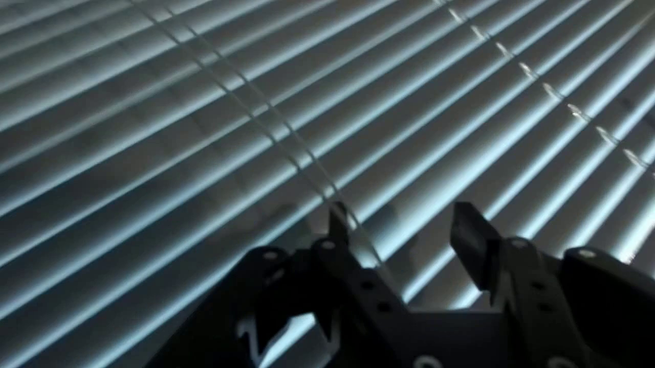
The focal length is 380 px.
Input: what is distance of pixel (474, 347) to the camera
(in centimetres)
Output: 8.4 centimetres
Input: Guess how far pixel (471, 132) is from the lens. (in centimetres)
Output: 26.7 centimetres
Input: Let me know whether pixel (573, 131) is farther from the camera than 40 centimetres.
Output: no
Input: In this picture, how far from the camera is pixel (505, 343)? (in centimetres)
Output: 8.5 centimetres
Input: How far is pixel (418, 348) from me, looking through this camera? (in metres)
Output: 0.072 metres
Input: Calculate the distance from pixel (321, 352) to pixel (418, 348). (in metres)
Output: 0.129 metres
